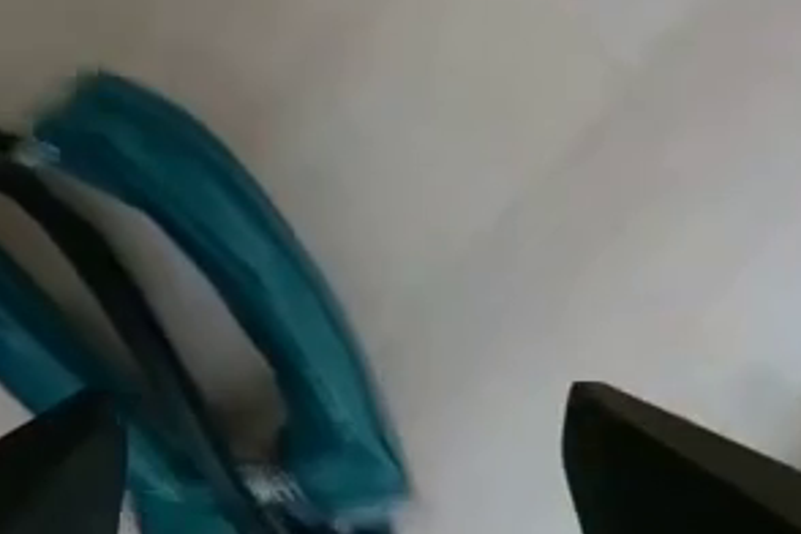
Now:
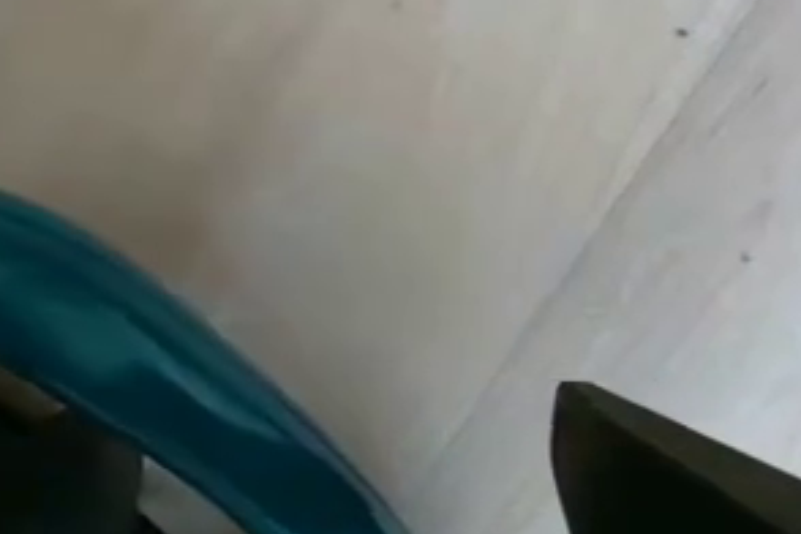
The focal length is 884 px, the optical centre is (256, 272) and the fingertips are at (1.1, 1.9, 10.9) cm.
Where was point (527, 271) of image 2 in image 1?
[499, 182]
